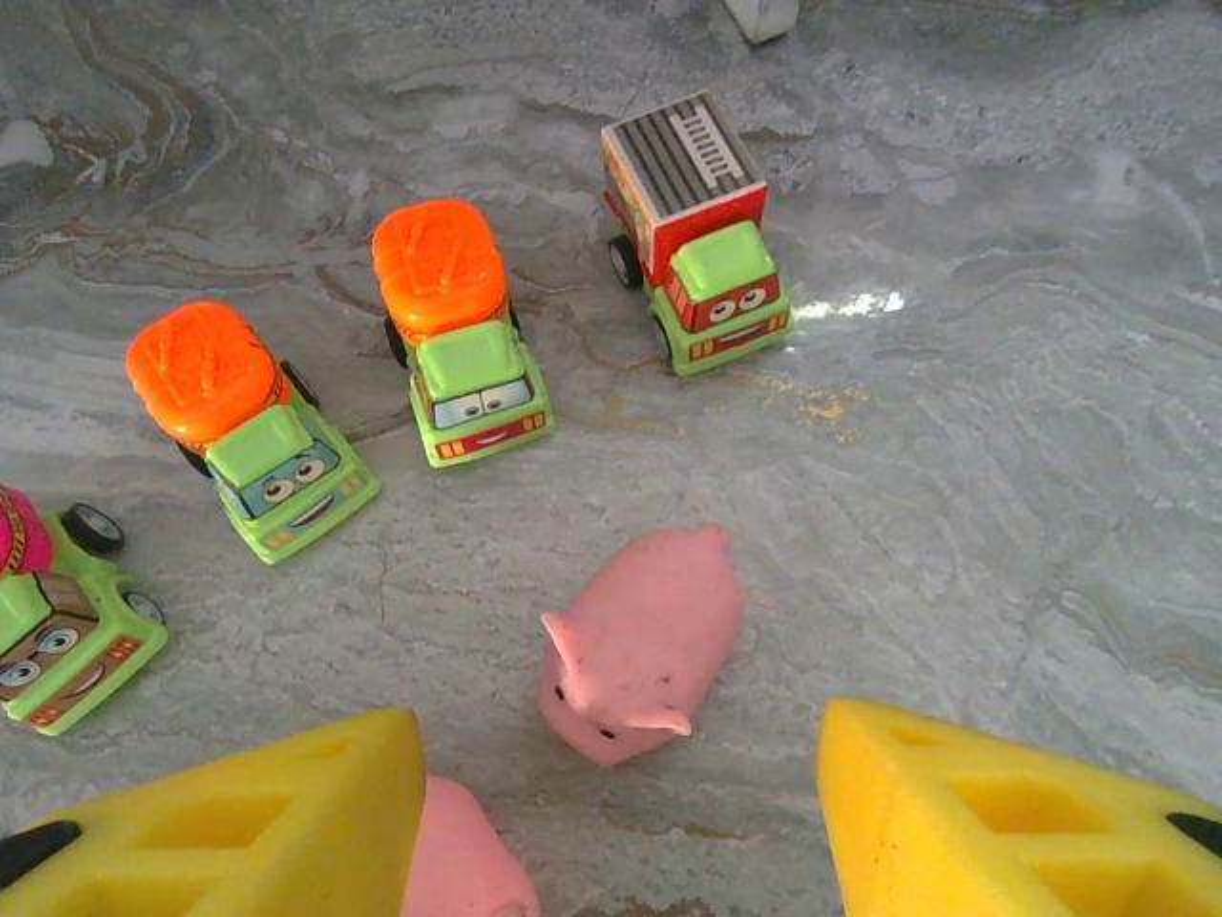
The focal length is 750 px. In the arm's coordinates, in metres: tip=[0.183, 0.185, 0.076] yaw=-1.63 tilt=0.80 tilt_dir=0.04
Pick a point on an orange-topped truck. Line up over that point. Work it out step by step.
Orange-topped truck: pixel (239, 411)
Where the gripper would land: (644, 738)
Error right in the image ≈ -0.078 m
Error up in the image ≈ 0.062 m
Image right, in the arm's axes = (cos(yaw), sin(yaw)) = (cos(-1.63), sin(-1.63)) = (-0.059, -0.998)
Image up, in the arm's axes = (-sin(yaw), cos(yaw)) = (0.998, -0.059)
Move = error right × image right + error up × image up = -0.078 × (-0.059, -0.998) + 0.062 × (0.998, -0.059) = (0.066, 0.074) m
New position = tip + move = (0.183, 0.185) + (0.066, 0.074) = (0.249, 0.259) m
Distance to move = √(0.066² + 0.074²) = 0.099 m
Already lined up (within 0.02 m)? 0.099 ≥ 0.02, so no
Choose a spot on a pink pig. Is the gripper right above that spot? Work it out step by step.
Pink pig: pixel (638, 650)
Where the gripper would land: (644, 738)
Error right in the image ≈ 0.000 m
Error up in the image ≈ 0.015 m
Image right, in the arm's axes = (cos(yaw), sin(yaw)) = (cos(-1.63), sin(-1.63)) = (-0.059, -0.998)
Image up, in the arm's axes = (-sin(yaw), cos(yaw)) = (0.998, -0.059)
Move = error right × image right + error up × image up = 0.000 × (-0.059, -0.998) + 0.015 × (0.998, -0.059) = (0.015, -0.001) m
New position = tip + move = (0.183, 0.185) + (0.015, -0.001) = (0.198, 0.184) m
Distance to move = √(0.015² + (-0.001)²) = 0.015 m
Lined up (within 0.02 m)? 0.015 < 0.02, so yes
